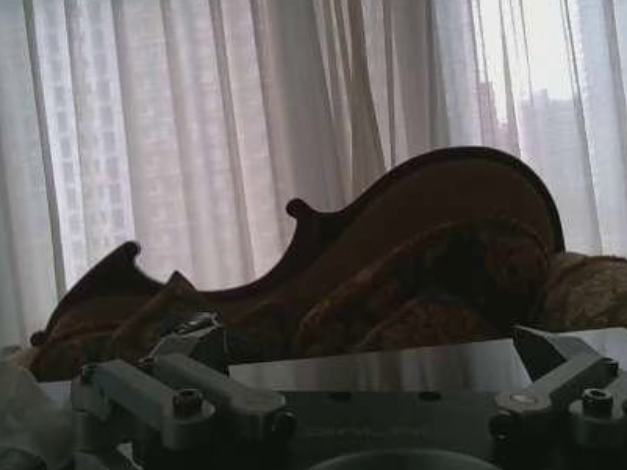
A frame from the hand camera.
The estimated depth of the point at (213, 150) from the camera is 2.48 m.
In this image, the depth of the point at (236, 102) is roughly 2.46 m.
The range offset of the point at (488, 38) beyond the point at (261, 327) is 0.67 m.
The point at (488, 38) lies at a distance from the point at (213, 150) of about 1.20 m.
The distance separating the point at (13, 294) and the point at (64, 370) is roughly 1.10 m.
The scene depth at the point at (465, 255) is 1.58 m.
